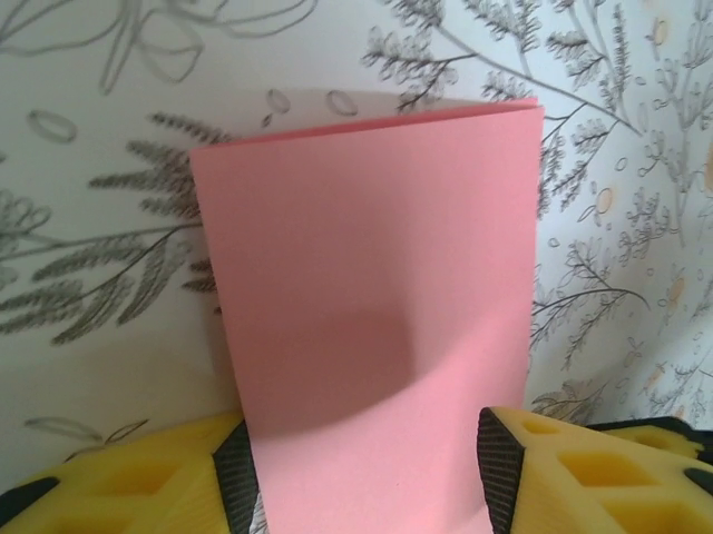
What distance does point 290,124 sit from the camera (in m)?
0.080

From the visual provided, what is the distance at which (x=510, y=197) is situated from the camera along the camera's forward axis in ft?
0.377

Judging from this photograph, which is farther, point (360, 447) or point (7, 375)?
point (360, 447)

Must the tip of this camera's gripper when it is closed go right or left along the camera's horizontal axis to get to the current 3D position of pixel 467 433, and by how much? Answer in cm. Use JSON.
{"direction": "right", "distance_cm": 3.0}

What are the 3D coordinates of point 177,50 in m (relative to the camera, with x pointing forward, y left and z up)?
(0.067, 0.028, 0.034)

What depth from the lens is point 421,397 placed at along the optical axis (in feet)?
0.367

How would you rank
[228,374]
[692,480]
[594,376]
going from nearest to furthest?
[692,480] → [228,374] → [594,376]

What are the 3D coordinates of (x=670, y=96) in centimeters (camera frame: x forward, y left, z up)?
(15.2, -10.9, 6.1)

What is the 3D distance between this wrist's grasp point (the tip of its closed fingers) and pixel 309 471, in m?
0.019

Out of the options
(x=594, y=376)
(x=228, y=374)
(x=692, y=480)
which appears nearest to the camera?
(x=692, y=480)

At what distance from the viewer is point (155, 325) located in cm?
7.7

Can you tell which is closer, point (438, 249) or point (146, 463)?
point (146, 463)

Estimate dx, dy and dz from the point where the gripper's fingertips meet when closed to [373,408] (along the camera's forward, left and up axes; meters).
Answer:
(0.009, -0.001, 0.001)

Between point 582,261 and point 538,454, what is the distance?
0.100 meters

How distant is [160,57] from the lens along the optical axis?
2.60 inches

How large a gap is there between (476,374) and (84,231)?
10.3cm

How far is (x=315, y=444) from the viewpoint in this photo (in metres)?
0.097

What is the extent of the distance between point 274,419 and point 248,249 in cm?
3.7

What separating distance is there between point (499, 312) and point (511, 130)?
0.050 meters

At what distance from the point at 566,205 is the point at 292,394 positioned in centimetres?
10.2

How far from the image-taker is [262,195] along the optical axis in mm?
76

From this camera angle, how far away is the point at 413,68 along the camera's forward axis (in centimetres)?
9.1

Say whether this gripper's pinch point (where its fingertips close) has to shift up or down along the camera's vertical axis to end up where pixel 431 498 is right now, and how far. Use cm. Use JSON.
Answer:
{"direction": "down", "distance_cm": 3.4}

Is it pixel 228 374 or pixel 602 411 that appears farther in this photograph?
pixel 602 411

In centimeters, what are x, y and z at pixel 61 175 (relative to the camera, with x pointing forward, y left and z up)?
(6.3, 4.4, 1.4)

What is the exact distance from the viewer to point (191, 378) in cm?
8.3

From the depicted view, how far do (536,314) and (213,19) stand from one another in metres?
0.123
